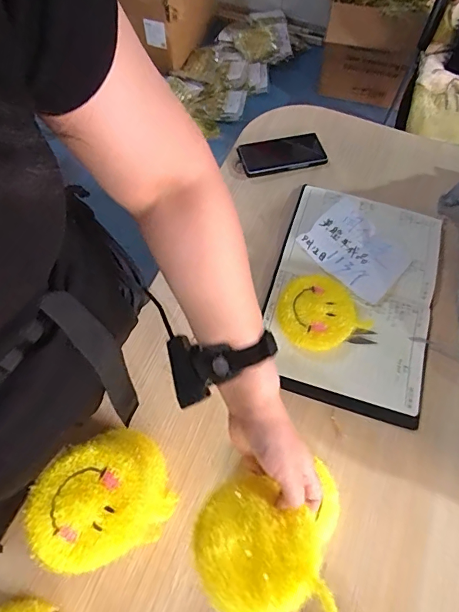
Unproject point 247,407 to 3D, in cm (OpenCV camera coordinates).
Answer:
(1.9, 9.1, 42.5)

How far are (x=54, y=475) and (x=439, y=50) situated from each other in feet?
4.968

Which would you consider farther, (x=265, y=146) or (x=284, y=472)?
(x=265, y=146)

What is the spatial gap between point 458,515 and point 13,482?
1.711 ft

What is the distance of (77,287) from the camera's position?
0.404 m

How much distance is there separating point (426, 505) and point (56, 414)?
0.469 m

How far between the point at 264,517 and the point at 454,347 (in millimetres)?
403

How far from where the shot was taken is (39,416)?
0.417m

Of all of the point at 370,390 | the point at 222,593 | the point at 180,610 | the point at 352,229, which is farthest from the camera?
the point at 352,229

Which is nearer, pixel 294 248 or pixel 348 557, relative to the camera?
pixel 348 557

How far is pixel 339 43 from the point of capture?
1.530 meters

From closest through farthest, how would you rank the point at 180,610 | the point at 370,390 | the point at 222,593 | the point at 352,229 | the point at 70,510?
the point at 222,593, the point at 70,510, the point at 180,610, the point at 370,390, the point at 352,229

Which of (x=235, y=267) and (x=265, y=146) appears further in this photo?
(x=265, y=146)

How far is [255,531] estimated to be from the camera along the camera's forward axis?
16.25 inches

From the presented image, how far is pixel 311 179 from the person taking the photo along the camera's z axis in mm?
802

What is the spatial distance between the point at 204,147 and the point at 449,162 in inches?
24.95

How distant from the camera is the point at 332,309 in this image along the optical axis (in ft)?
2.135

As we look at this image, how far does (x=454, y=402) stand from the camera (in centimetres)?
65.2

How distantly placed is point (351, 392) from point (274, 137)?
1.629ft

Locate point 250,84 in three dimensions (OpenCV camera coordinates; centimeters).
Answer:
(9.3, -97.5, 178.5)

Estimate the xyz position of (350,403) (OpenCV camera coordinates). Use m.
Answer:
(0.176, 0.137, 0.643)

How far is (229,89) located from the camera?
5.578 ft

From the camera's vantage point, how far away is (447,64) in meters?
1.268
